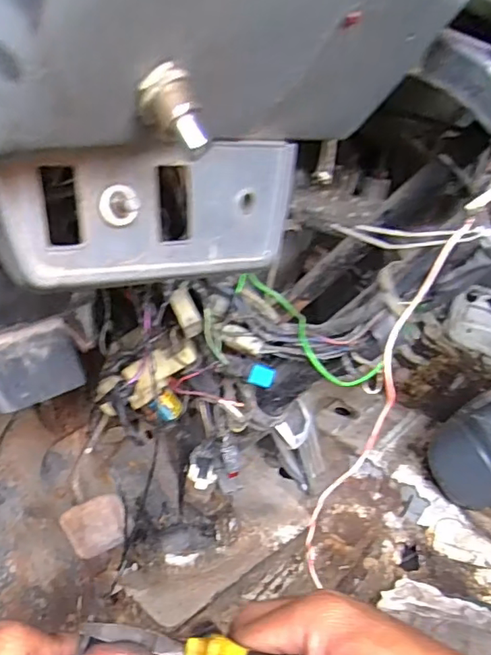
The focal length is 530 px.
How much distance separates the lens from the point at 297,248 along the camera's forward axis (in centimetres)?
58.8

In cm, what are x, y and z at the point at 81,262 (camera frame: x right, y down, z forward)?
(-7.0, -2.2, 23.5)

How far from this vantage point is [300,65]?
0.834 ft

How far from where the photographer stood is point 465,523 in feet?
2.311

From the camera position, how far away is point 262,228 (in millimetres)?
283

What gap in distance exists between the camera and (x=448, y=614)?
0.600 meters

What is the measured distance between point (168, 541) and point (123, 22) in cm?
55.0

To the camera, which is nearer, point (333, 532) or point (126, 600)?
point (126, 600)

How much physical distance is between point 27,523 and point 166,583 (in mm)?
177

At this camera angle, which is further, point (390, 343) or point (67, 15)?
point (390, 343)

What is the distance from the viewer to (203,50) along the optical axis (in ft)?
0.655

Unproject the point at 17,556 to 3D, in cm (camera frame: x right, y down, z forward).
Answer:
(-25.2, 25.5, 52.4)

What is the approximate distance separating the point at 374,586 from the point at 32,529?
438mm

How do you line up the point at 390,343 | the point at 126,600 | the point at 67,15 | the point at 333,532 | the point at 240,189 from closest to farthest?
the point at 67,15, the point at 240,189, the point at 390,343, the point at 126,600, the point at 333,532

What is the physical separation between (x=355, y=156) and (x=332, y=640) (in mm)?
414

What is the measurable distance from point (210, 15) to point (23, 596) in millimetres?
540

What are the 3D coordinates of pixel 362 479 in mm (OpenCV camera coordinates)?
(183, 250, 813)

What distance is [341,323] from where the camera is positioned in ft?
1.394

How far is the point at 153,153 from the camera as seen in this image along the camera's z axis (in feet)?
0.807

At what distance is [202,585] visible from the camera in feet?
1.912

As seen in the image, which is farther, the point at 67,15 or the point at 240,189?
the point at 240,189

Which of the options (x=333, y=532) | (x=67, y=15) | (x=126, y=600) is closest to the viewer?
(x=67, y=15)

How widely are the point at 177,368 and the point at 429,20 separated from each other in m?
0.259
